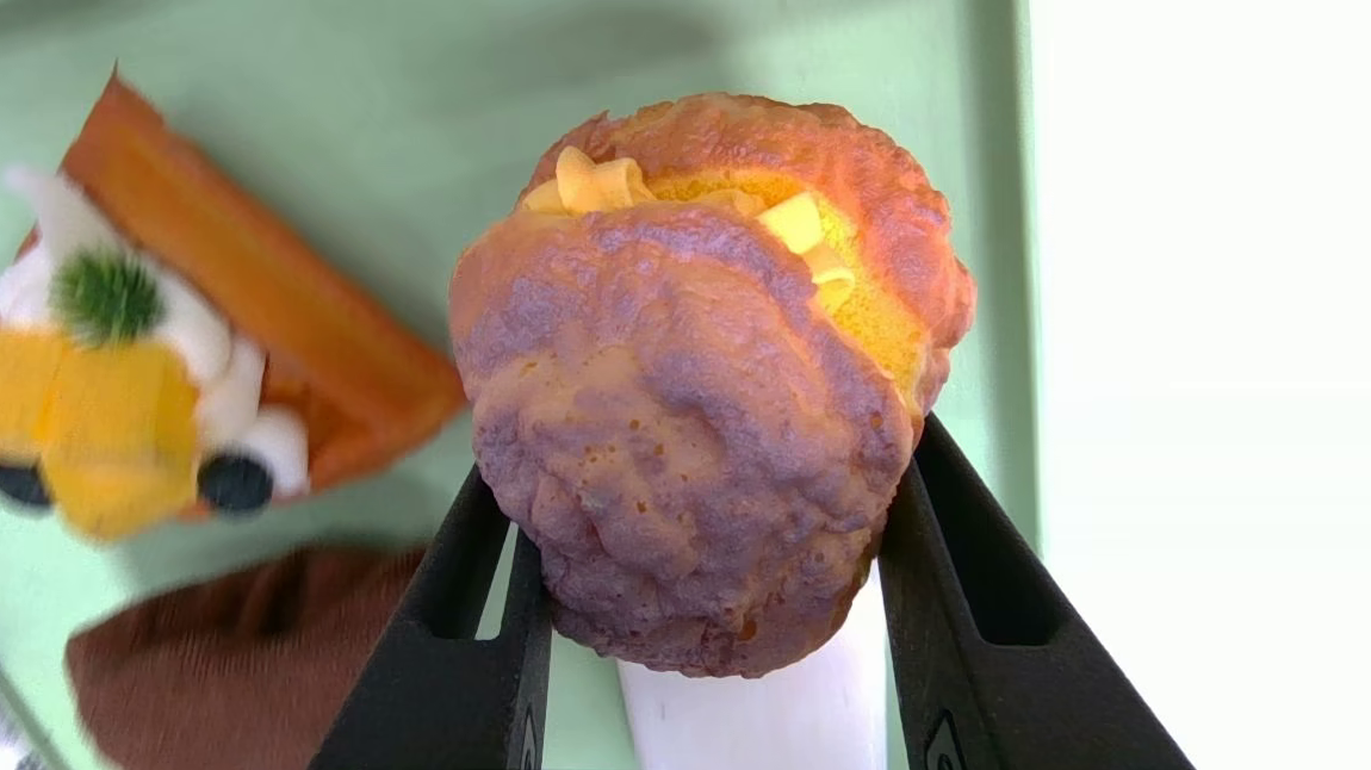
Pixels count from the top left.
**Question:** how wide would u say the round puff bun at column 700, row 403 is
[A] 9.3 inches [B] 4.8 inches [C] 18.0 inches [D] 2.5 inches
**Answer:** D

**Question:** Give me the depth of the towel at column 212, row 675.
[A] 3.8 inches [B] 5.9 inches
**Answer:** B

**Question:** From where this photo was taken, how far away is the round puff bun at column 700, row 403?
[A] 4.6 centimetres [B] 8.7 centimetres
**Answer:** B

